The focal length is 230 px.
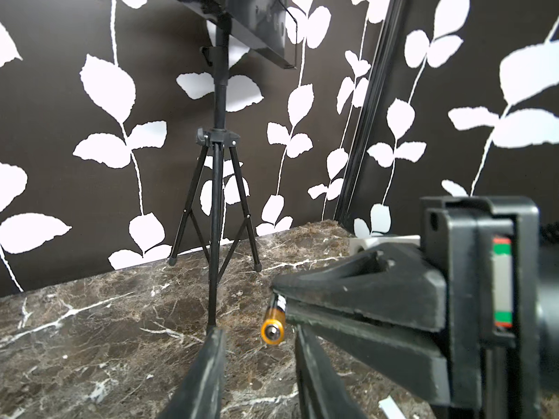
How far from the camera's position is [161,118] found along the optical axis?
454mm

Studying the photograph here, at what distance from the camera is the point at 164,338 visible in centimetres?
38.6

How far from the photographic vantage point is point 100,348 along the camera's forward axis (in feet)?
1.15

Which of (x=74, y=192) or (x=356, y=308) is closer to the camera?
(x=356, y=308)

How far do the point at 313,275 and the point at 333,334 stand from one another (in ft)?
0.11

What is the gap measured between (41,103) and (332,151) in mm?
711

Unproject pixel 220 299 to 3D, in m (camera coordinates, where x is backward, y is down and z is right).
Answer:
(-0.481, 0.174, -0.123)

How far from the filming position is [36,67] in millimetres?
322

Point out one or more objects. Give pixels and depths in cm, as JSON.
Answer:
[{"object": "gold-and-black cylindrical battery", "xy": [273, 323], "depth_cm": 11.5}]

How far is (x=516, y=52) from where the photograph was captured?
20.47 inches

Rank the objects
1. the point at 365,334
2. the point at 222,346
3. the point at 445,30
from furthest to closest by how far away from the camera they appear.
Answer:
the point at 445,30 > the point at 365,334 > the point at 222,346

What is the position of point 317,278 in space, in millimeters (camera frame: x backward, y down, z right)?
(-141, 38, 21)

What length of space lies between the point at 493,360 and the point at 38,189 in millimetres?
588

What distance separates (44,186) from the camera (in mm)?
382

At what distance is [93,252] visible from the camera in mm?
474

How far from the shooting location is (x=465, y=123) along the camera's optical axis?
60.3 cm

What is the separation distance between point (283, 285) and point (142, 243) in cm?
52.0

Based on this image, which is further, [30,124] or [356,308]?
[30,124]
